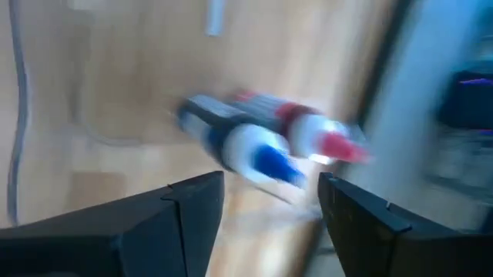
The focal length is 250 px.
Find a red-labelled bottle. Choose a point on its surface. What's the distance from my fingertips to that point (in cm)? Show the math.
Where the fingertips would meet: pixel (275, 182), depth ≈ 10.9 cm
Red-labelled bottle: pixel (316, 135), depth ≈ 14.5 cm
Forward = object depth - fingertip depth = 14.5 - 10.9 = 3.6 cm
Right of the fingertips ≈ 2.7 cm
Down from the fingertips ≈ -2.1 cm
Total distance = √(forward² + right² + down²) = √(3.6² + 2.7² + (-2.1)²) = 5.0 cm
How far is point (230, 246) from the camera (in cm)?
27.4
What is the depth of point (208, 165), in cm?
22.7
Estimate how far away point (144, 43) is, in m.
0.17
